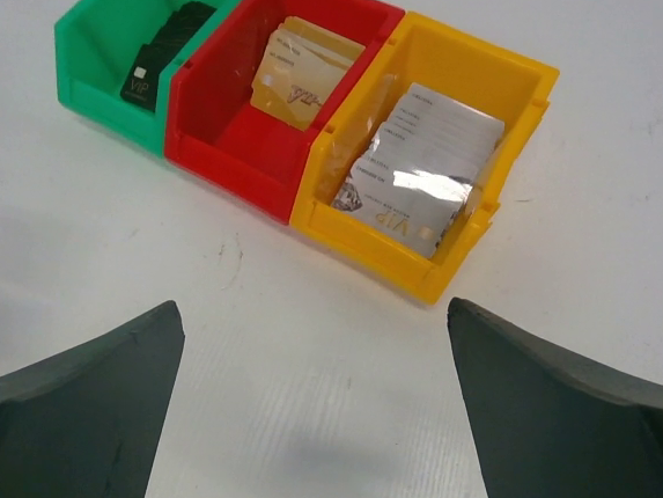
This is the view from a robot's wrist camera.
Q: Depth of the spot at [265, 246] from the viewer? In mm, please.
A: Close to 359 mm.
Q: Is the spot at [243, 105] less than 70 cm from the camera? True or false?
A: true
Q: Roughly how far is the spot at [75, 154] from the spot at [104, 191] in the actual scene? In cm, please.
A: The distance is about 5.2 cm.
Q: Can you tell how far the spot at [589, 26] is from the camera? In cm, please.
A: Depth: 43.2 cm.
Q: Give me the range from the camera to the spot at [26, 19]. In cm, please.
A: The spot at [26, 19] sits about 47.1 cm away.
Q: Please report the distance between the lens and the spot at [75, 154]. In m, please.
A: Estimated at 0.401 m.
